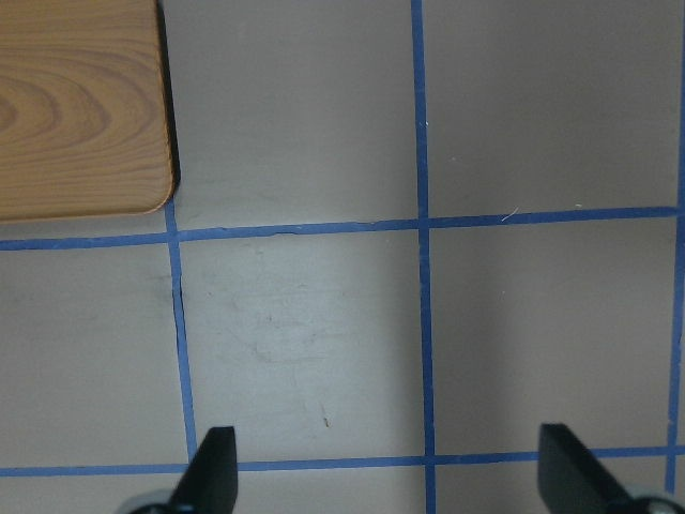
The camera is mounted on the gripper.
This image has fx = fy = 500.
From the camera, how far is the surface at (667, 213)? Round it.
46 cm

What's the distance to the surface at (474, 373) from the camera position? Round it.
49 cm

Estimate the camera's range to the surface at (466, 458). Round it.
50 cm

